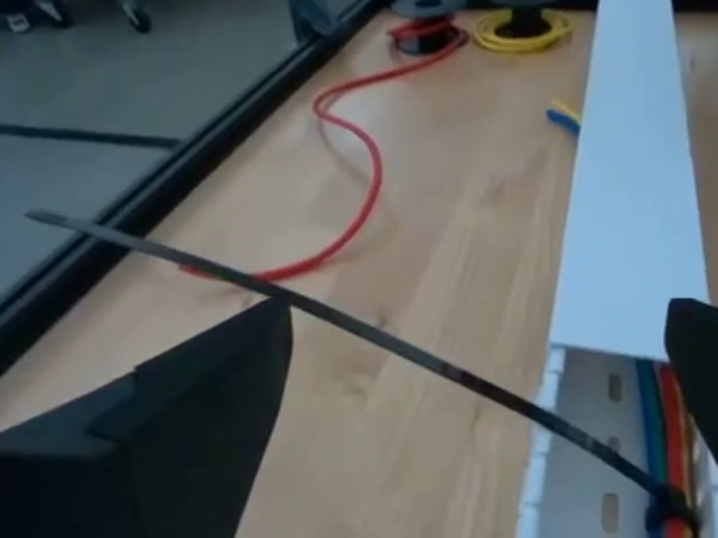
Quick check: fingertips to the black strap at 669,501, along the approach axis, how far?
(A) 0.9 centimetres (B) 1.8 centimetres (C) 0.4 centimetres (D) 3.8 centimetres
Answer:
D
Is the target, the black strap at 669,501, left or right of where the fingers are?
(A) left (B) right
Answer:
B
